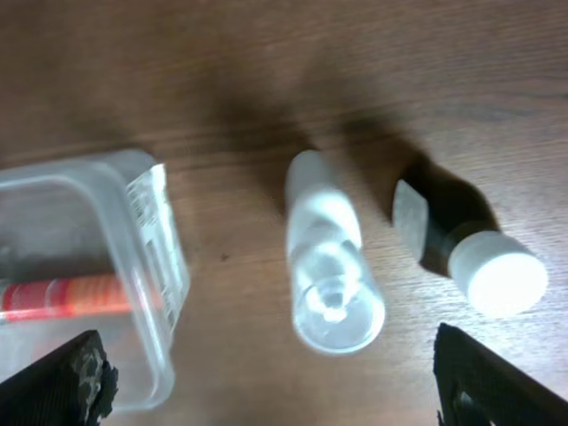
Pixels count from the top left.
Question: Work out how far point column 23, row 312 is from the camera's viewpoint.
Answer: Roughly 25.2 cm.

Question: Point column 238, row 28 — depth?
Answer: Roughly 22.4 cm.

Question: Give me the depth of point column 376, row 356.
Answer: Roughly 30.3 cm.

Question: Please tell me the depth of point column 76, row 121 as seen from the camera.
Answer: Roughly 24.1 cm.

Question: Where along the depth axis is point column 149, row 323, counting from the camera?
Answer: Roughly 18.0 cm.

